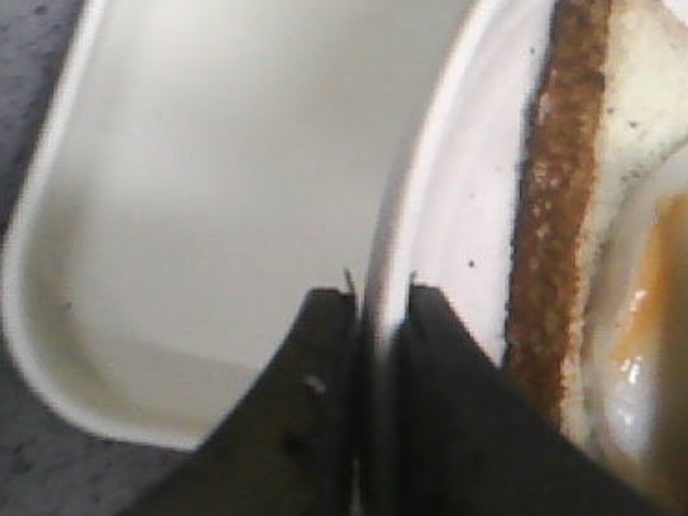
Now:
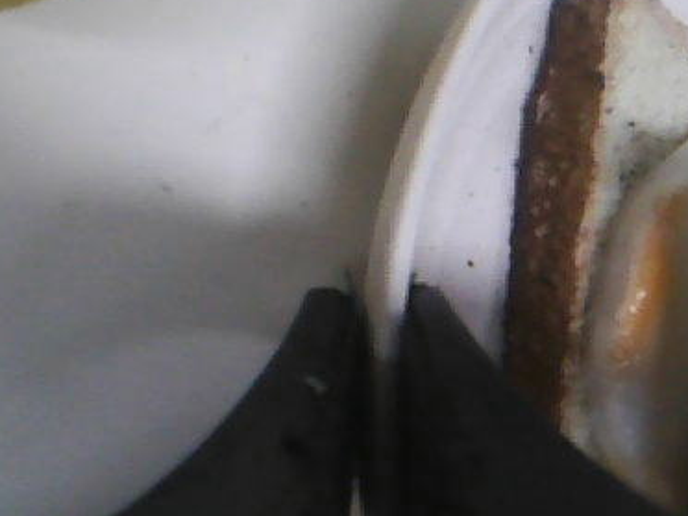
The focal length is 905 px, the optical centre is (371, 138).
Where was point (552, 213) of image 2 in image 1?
moved
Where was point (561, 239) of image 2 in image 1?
moved
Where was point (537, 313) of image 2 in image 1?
moved
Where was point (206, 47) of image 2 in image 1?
out of view
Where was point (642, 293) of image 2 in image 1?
moved
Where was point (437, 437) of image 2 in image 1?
on the gripper
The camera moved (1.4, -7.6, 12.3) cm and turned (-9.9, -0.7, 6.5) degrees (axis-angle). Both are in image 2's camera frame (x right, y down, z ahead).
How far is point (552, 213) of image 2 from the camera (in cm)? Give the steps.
Match in image 1: it moved, so can't triangulate
Depth by eye: about 14.5 cm
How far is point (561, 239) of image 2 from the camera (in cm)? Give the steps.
Match in image 1: it moved, so can't triangulate
Depth by eye: about 14.1 cm
